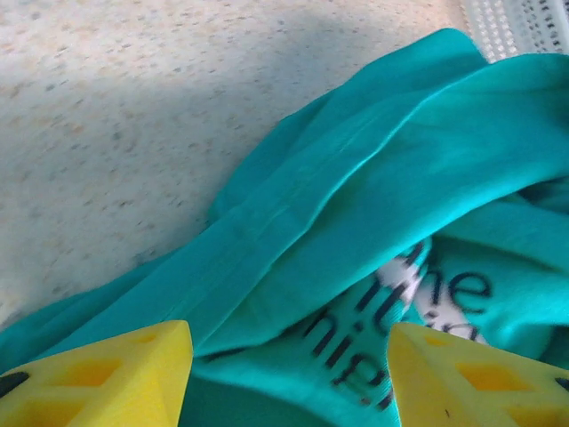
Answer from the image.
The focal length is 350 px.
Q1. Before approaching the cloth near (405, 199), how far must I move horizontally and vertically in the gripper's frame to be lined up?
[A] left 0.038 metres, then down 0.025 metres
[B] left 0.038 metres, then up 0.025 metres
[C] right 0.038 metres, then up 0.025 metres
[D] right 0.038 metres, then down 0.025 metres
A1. [C] right 0.038 metres, then up 0.025 metres

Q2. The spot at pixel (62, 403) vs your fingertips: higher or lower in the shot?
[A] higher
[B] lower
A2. [B] lower

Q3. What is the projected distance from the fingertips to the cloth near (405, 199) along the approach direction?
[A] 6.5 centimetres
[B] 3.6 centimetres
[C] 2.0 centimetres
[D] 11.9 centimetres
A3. [B] 3.6 centimetres

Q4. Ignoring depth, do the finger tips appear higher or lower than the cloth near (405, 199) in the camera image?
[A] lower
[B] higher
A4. [A] lower

